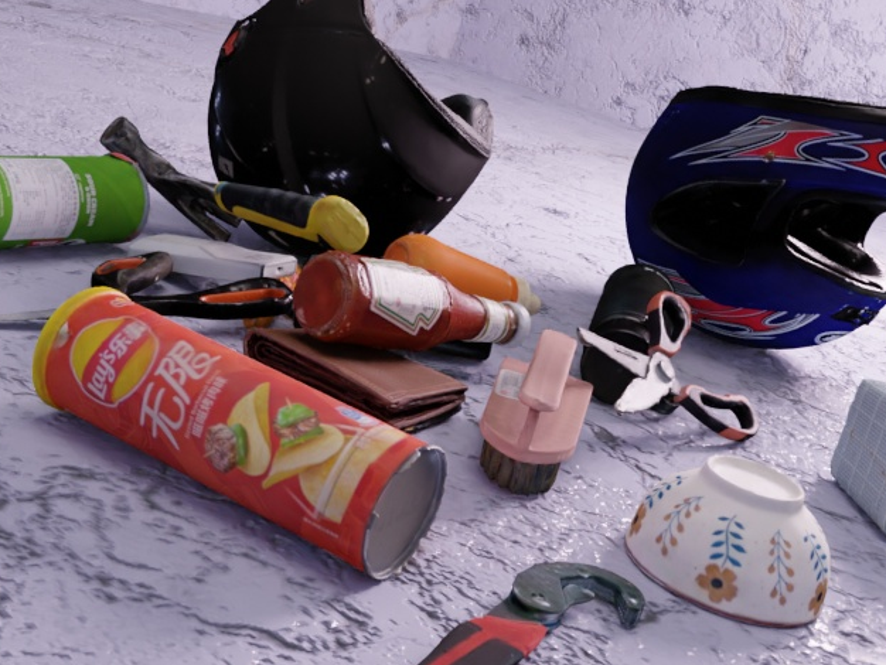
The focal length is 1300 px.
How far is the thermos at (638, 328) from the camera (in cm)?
107.1
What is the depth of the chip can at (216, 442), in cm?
65.4
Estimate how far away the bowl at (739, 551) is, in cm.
72.2
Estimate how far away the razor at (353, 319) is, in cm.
96.0
